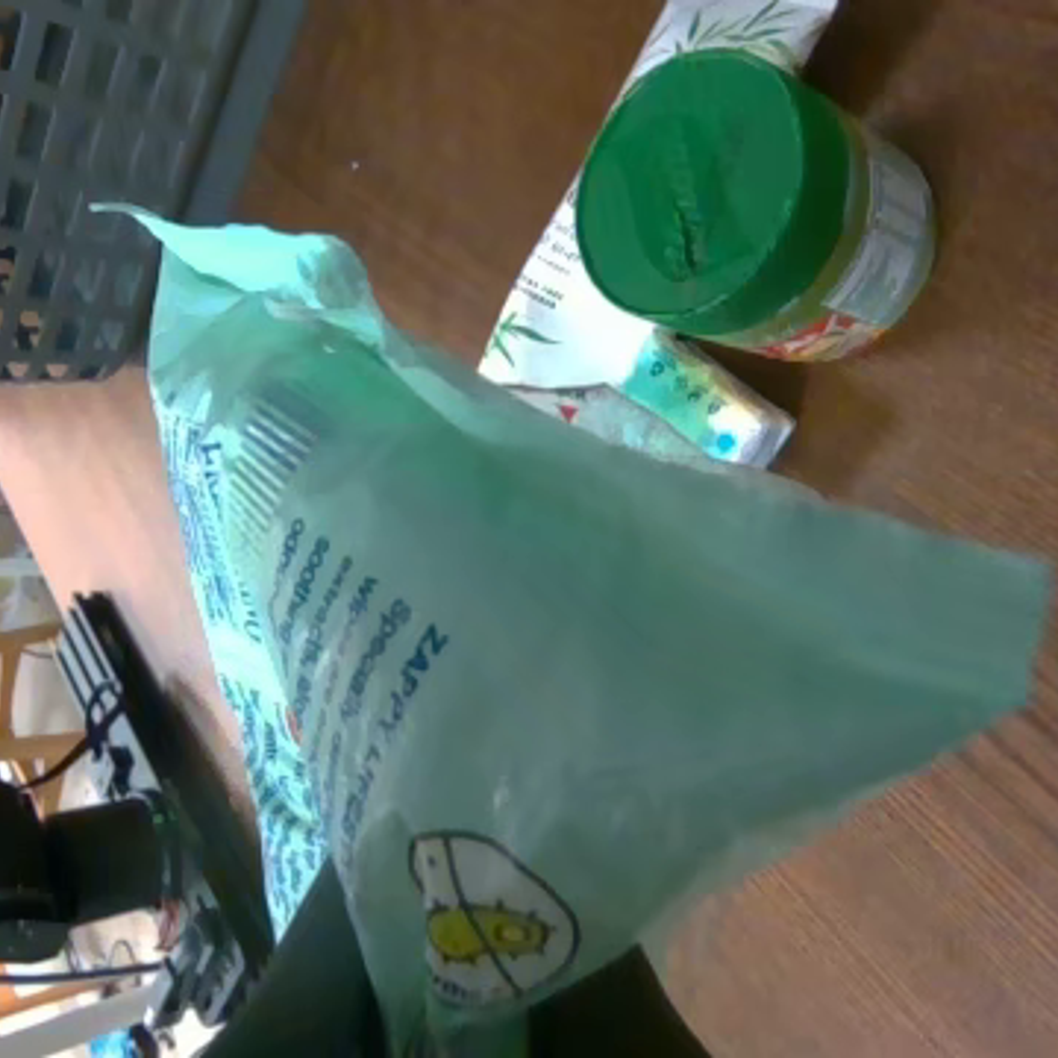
| object length the green-lidded jar | 9.7 cm |
